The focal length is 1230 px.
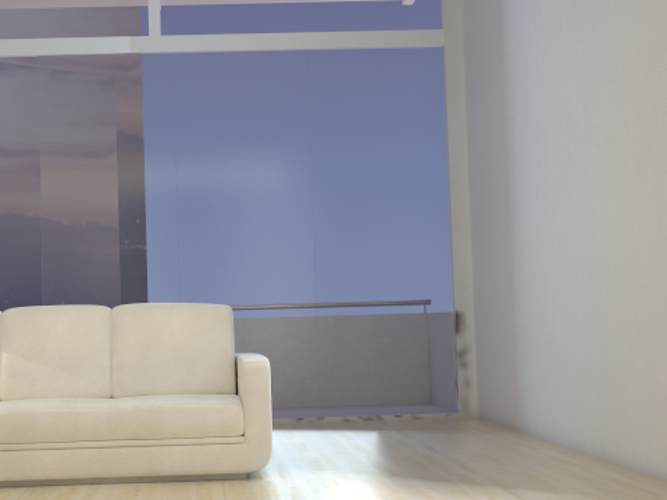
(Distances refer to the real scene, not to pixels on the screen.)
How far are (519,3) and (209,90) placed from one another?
2.49m

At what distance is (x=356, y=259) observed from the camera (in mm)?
9084

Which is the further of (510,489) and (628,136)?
(628,136)

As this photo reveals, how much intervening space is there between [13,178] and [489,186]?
803cm

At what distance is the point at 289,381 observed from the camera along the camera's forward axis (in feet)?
29.4

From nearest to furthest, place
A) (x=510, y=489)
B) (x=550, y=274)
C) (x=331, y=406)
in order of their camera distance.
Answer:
(x=510, y=489), (x=550, y=274), (x=331, y=406)

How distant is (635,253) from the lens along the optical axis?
5776 millimetres

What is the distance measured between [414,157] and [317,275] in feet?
3.72

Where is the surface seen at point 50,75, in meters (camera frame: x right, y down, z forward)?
(-2.07, -1.28, 8.91)

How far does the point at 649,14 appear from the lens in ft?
18.1

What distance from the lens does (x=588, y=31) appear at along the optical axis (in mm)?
6357

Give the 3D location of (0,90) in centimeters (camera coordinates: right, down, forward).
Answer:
(-405, -194, 1475)

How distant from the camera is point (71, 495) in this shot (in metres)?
5.36

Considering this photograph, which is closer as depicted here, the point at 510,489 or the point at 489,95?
the point at 510,489

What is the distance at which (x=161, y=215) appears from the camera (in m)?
8.94

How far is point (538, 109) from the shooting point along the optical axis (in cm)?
729

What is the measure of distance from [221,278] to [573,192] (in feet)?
10.3

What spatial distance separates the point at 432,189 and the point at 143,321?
3.37 meters

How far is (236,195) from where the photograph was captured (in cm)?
901

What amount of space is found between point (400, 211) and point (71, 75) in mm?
2620

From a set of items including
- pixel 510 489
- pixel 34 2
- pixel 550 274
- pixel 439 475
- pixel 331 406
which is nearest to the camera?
pixel 510 489

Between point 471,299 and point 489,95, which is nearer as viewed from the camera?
point 489,95

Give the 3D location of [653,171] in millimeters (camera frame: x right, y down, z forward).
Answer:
(1394, -343, 5528)
